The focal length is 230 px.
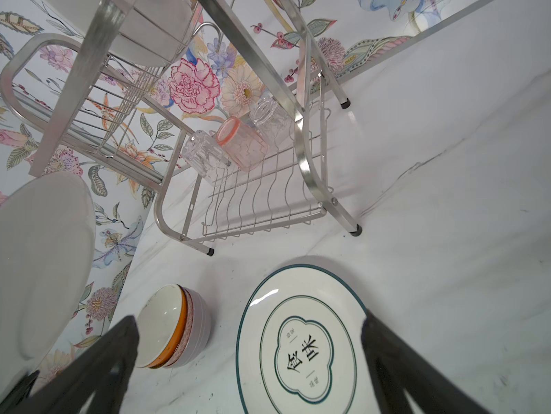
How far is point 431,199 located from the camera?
296 millimetres

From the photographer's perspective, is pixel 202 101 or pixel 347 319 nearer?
pixel 347 319

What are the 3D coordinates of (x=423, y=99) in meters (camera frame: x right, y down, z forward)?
(0.207, -0.144, 0.351)

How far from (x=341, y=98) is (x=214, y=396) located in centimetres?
50.3

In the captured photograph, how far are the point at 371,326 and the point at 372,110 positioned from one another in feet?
1.239

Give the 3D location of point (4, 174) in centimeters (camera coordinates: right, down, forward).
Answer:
(-75.2, -8.4, 54.7)

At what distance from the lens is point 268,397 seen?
1.017 feet

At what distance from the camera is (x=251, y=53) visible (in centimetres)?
19.6

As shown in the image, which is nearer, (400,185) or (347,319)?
(347,319)

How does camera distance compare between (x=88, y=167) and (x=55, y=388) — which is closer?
(x=55, y=388)

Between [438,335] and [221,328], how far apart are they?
0.304 meters

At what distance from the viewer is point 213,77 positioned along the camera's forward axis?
530mm

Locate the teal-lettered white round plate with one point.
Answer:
(15,268)

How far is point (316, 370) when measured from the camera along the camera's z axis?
0.291 m

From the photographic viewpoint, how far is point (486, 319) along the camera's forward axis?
0.774ft

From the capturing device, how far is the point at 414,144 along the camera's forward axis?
33.4cm

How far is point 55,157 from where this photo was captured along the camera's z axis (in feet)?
2.114

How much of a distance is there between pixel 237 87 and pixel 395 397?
0.586 m
